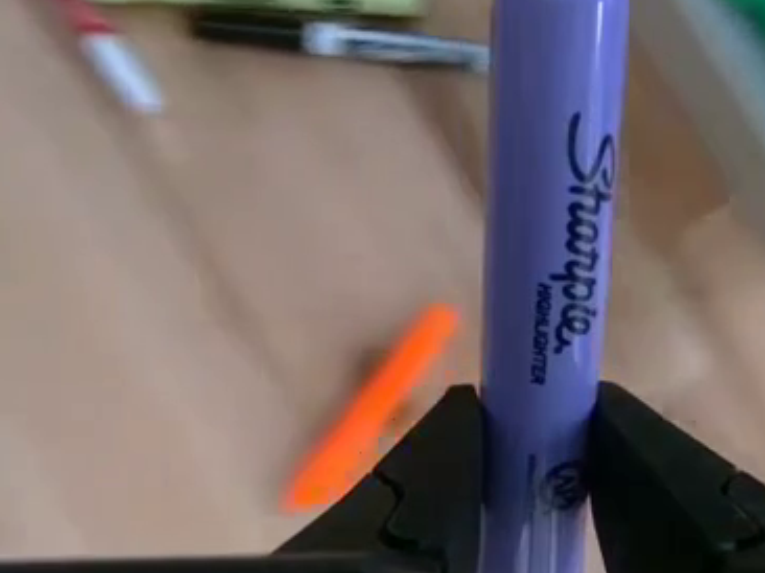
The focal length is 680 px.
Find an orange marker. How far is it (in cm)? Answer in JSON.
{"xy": [339, 463], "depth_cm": 23.7}
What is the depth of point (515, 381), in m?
0.091
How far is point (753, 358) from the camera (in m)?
0.253
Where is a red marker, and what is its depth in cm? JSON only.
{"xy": [107, 51], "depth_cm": 23.9}
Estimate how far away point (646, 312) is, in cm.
25.2
